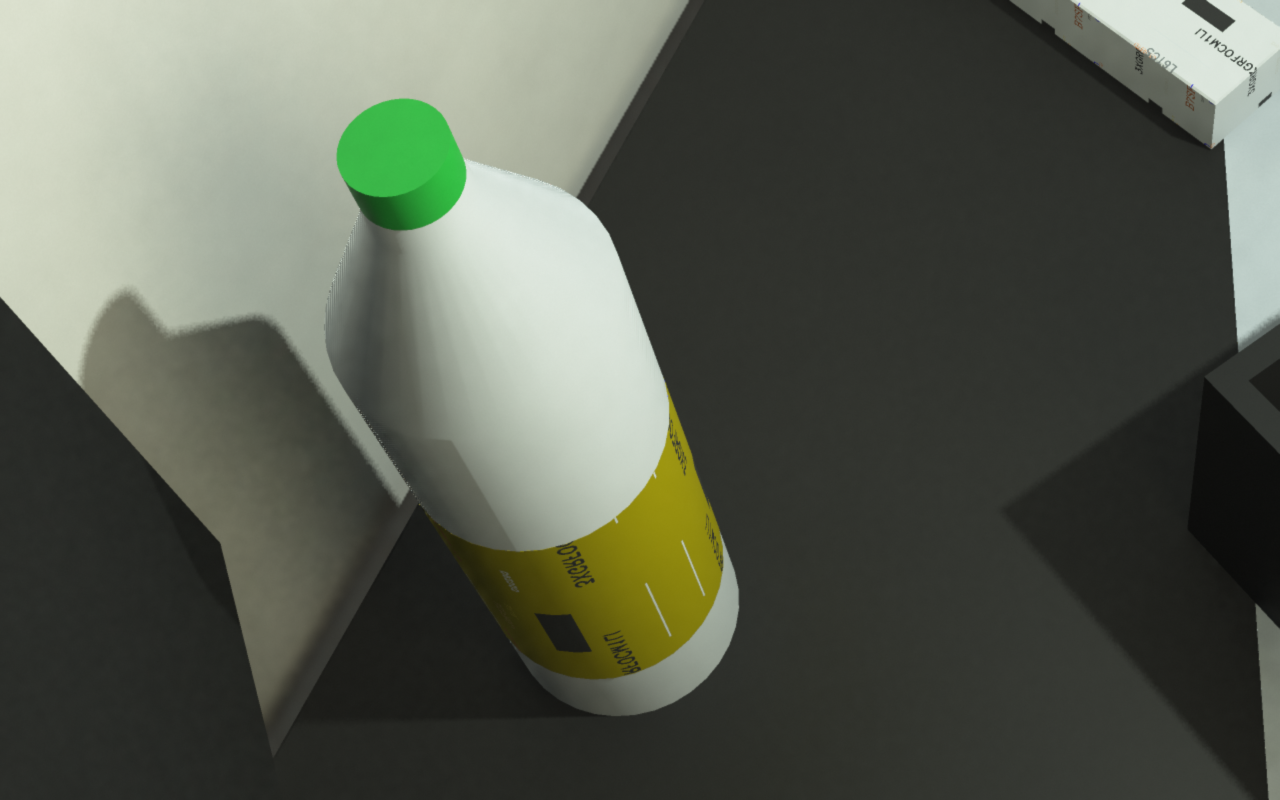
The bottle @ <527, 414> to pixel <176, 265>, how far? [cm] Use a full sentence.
The segment joining the bottle @ <527, 414> and pixel <176, 265> has a length of 15.7 cm.

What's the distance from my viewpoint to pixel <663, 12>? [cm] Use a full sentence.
In this image, the depth of pixel <663, 12> is roughly 93.8 cm.

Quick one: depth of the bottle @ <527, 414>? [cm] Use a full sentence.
Relative to the camera, the bottle @ <527, 414> sits at a depth of 57.2 cm.

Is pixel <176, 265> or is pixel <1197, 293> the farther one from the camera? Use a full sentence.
When pixel <176, 265> and pixel <1197, 293> are compared by camera distance, the farther is pixel <1197, 293>.

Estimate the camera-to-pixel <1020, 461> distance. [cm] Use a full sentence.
The camera sees pixel <1020, 461> at a depth of 79.5 cm.

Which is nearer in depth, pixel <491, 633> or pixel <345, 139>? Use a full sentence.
For pixel <491, 633> versus pixel <345, 139>, closer to the camera is pixel <345, 139>.

